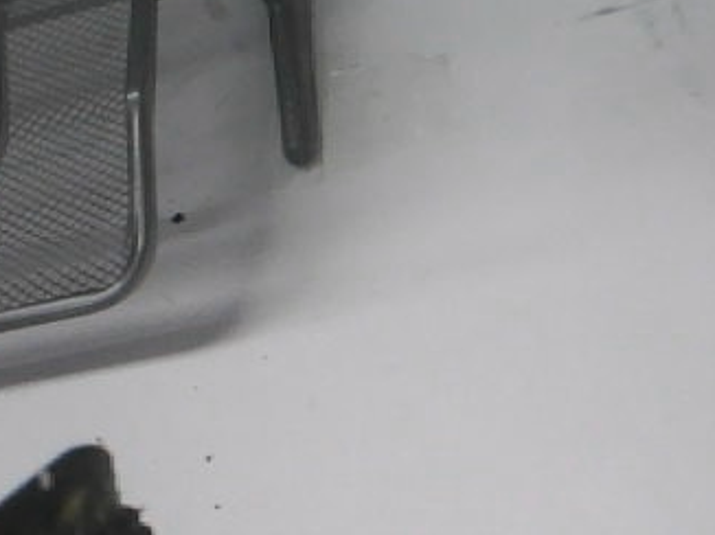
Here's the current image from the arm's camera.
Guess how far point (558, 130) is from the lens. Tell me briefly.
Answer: Point (558, 130) has a depth from the camera of 32.0 cm.
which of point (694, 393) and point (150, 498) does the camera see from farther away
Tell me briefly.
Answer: Looking at point (694, 393) and point (150, 498), the one further back is point (150, 498).
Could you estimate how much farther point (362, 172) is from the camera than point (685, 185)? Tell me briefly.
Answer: Along the optical axis, point (362, 172) is offset behind point (685, 185) by 4.7 cm.
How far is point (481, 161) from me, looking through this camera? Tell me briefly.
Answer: In this image, the depth of point (481, 161) is roughly 32.7 cm.
